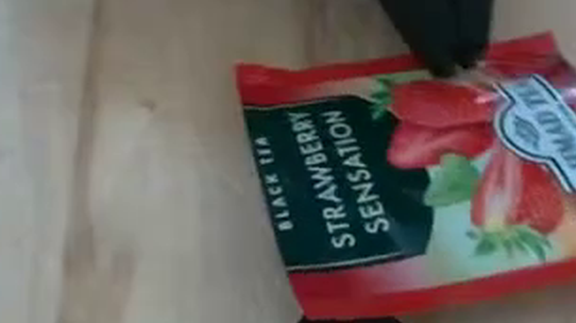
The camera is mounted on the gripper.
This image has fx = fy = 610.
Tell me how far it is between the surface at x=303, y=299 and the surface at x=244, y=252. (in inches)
Approx. 0.9 inches
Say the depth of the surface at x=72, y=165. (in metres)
Approx. 0.128 metres
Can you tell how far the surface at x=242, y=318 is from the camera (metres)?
Approx. 0.113 metres
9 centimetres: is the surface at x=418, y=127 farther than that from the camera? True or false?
True
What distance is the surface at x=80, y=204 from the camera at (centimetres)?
Approx. 12.3 centimetres
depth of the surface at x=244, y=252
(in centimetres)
Approx. 11.9 centimetres
